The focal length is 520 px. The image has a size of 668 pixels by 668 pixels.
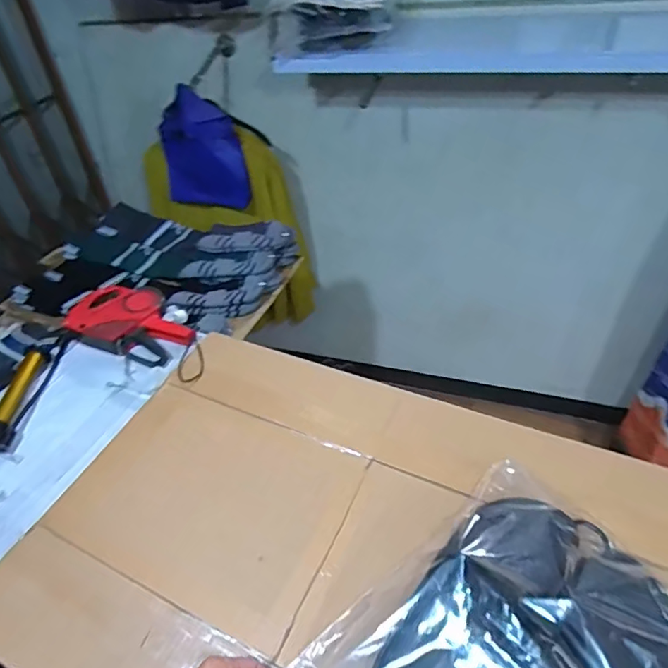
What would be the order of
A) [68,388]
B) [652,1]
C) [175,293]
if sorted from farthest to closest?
[652,1]
[175,293]
[68,388]

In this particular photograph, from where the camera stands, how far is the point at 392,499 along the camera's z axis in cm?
64.9

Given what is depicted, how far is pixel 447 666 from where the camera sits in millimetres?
469

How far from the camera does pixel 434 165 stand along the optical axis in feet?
5.551

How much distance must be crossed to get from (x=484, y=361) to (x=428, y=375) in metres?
0.211

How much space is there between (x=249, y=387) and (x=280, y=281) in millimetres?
444

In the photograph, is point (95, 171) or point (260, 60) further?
point (95, 171)

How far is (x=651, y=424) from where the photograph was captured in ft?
4.931

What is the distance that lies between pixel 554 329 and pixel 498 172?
55.3 cm

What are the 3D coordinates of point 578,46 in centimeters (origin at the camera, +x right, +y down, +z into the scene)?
(64.7, -76.0, 138.0)

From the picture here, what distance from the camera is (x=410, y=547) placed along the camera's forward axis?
60.0cm

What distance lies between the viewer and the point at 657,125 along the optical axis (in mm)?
1413

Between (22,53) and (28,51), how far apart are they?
2.9 centimetres

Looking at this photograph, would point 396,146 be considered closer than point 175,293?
No

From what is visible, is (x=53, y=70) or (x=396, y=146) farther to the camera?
(x=53, y=70)

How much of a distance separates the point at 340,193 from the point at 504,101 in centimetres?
57.7

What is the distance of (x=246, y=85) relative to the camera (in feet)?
5.398

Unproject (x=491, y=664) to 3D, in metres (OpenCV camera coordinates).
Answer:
(0.134, 0.283, 0.458)

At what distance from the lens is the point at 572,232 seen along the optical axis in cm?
165.3

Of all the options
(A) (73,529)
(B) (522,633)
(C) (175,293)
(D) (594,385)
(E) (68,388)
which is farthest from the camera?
(D) (594,385)

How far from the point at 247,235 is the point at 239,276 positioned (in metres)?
0.114

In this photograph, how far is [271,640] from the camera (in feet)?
1.811

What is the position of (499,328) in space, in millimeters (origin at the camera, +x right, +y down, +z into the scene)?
(579, -21, 1851)
